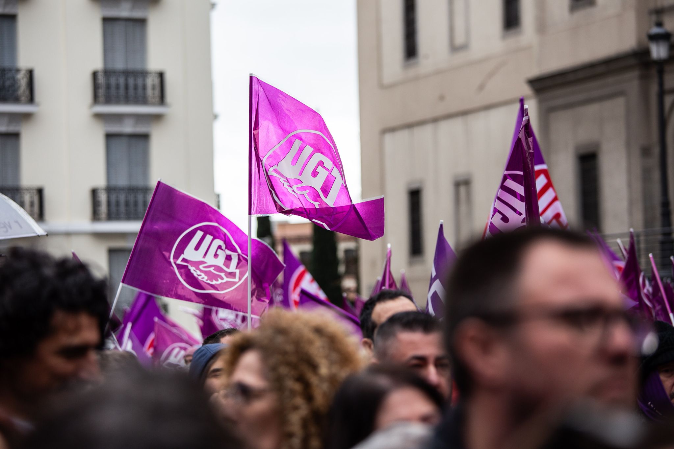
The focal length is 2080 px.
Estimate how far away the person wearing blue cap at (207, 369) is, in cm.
1085.9
